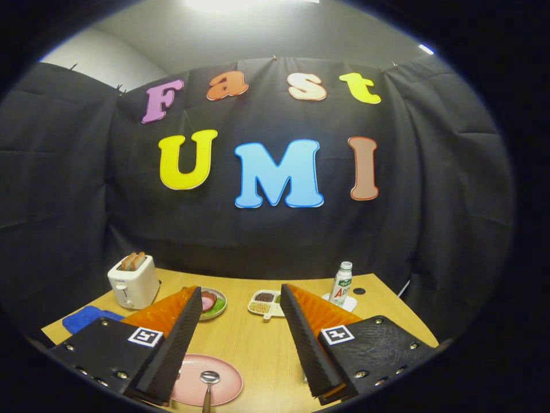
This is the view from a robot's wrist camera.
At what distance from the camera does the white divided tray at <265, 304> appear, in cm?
53.7
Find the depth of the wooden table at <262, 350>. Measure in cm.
33.1
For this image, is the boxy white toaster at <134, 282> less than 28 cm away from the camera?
No.
